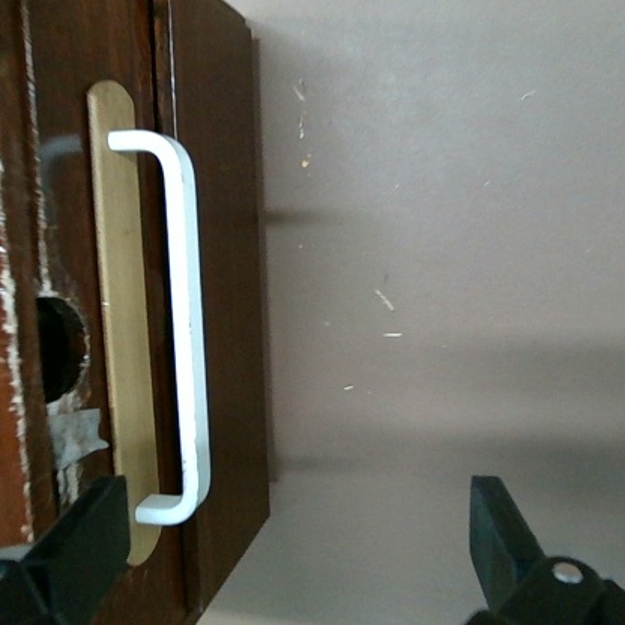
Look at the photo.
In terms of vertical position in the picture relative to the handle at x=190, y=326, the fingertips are further down.
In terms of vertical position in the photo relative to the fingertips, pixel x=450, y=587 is further down.
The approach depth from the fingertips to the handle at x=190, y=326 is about 7.3 centimetres.
